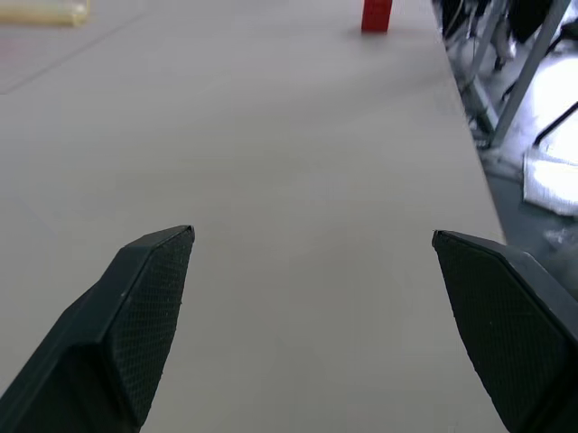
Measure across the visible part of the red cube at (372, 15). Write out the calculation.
Real size ~ 3.4 cm
Opposite edges: (362, 14), (390, 17)
Size in the image = sqrt((390 - 362)**2 + (17 - 14)**2) = 28 px
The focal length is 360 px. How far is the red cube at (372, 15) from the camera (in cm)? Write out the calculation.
Depth = focal length * real size / size in the image = 360 * 3.4 / 28 = 43.7 cm
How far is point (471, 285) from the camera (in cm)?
8.2
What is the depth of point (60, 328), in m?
0.058
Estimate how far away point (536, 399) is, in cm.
6.2
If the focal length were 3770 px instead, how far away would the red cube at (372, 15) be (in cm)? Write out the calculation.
Depth = focal length * real size / size in the image = 3770 * 3.4 / 28 = 457.8 cm
